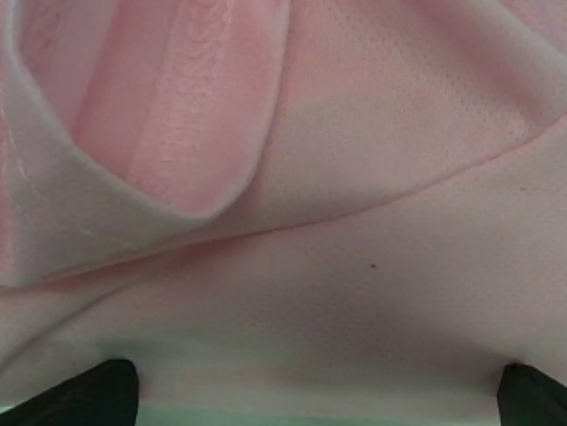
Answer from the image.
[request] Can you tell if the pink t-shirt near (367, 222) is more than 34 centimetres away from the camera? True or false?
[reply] false
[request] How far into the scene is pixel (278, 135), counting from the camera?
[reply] about 14.4 centimetres
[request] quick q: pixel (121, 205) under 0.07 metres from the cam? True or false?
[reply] false
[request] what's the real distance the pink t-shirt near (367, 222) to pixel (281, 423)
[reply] about 5.1 centimetres
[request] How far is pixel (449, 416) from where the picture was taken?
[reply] about 16.0 centimetres
